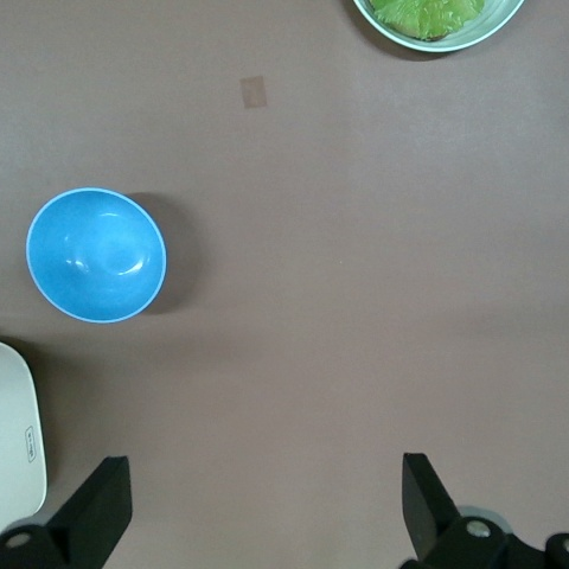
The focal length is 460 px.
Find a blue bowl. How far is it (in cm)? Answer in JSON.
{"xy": [95, 248], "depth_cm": 48.9}
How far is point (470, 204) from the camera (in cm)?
50.8
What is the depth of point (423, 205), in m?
0.506
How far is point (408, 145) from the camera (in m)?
0.490
